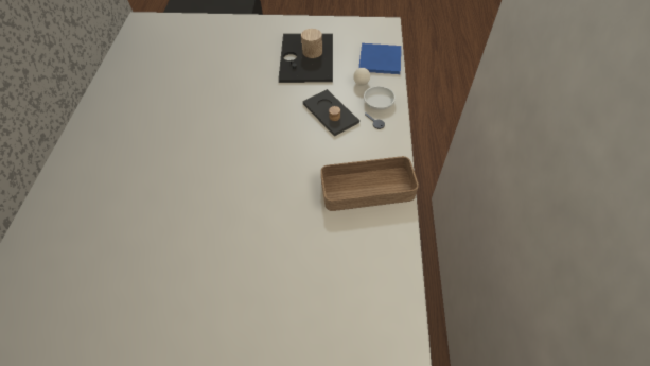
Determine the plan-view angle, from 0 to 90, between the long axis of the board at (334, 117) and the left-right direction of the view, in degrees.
55
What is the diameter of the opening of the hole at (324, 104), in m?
0.034
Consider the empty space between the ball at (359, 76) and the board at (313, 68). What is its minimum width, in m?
0.049
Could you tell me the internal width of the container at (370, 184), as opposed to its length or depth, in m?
0.079
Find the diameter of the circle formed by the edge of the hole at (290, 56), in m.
0.034
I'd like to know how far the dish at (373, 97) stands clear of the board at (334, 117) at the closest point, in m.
0.041
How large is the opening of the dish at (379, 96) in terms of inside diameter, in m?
0.067
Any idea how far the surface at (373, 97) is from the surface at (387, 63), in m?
0.122
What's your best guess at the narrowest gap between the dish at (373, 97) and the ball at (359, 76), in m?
0.019
